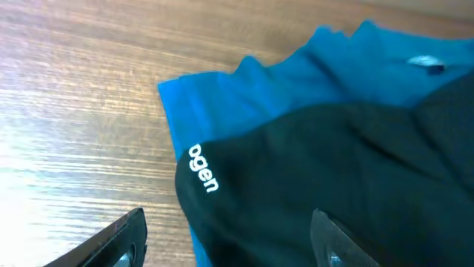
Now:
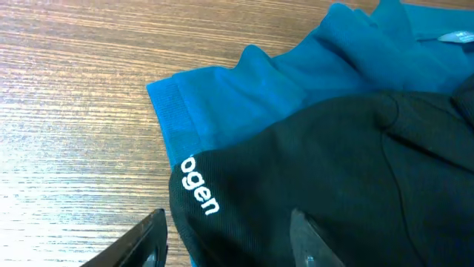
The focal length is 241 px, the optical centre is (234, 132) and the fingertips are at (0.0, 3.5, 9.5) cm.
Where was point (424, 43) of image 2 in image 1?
[394, 64]
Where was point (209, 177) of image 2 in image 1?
[211, 162]
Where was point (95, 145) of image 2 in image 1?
[110, 133]
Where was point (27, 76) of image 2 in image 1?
[50, 69]
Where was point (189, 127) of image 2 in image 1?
[193, 121]
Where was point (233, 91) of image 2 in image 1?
[232, 94]
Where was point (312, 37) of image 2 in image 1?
[300, 53]
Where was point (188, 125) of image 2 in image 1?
[192, 120]
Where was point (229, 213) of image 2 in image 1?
[225, 192]
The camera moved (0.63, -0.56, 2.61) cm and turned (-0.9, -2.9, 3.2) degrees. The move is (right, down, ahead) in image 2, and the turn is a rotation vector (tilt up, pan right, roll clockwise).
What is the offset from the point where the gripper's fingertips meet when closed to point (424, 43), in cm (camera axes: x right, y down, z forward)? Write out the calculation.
Same point in image 1: (394, 64)
Lens distortion: small
With the camera's turn undone = (394, 64) rotated by (0.9, 2.9, -3.2) degrees = (409, 48)
Shift in x = 409 - 424 = -15 px
Pixels from centre = 409 - 234 = 175 px
Depth = (focal length * move right - pixels from centre * move ahead) / shift = (241 * 0.63 - 175 * 2.61) / (-15) = (151.83 - 456.75) / (-15) = -304.92 / (-15) = 20.3 cm
Right of the camera ~ 16.2 cm
Down from the camera ~ -7.6 cm
Offset = (right, down, depth) - fingertips = (16.2, -7.6, 20.3) - (0.0, 3.5, 9.5) = (16.2, -11.1, 10.8) cm
Between the fingers? no
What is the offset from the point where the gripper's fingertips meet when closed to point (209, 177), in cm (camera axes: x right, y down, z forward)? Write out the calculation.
Same point in image 1: (211, 162)
Lens distortion: small
With the camera's turn undone = (211, 162) rotated by (0.9, 2.9, -3.2) degrees = (225, 159)
Shift in y = 159 - 177 = -18 px
Pixels from centre = 159 - 132 = 27 px
Depth = (focal length * move down - pixels from centre * move ahead) / shift = (241 * (-0.56) - 27 * 2.61) / (-18) = (-134.96 - 70.47) / (-18) = -205.43 / (-18) = 11.4 cm
Right of the camera = (x - centre x) * depth / focal length = (209 - 234) * 11.4 / 241 = -1.2 cm
Down from the camera = (y - centre y) * depth / focal length = (177 - 132) * 11.4 / 241 = 2.1 cm
Offset = (right, down, depth) - fingertips = (-1.2, 2.1, 11.4) - (0.0, 3.5, 9.5) = (-1.2, -1.4, 1.9) cm
Between the fingers? no
